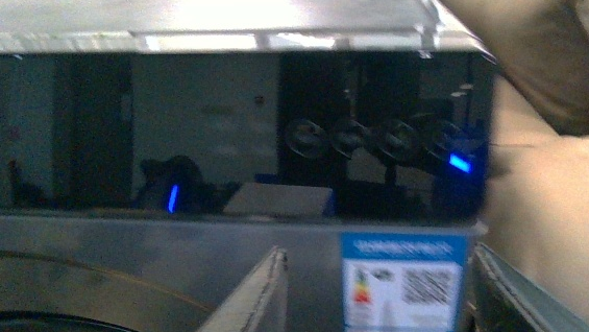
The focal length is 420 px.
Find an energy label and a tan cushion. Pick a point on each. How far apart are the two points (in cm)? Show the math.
Energy label: at (401, 324), depth ≈ 25.3 cm
Tan cushion: at (563, 115), depth ≈ 57.0 cm
Difference across the image ≈ 32.0 cm
Depth difference = 57.0 - 25.3 = 31.7 cm
Straight-line distance = sqrt(difference across the image^2 + depth difference^2) = sqrt(32.0^2 + 31.7^2) = 45.0 cm
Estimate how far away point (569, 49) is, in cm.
50.8
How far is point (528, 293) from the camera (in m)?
0.077
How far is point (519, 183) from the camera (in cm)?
35.8
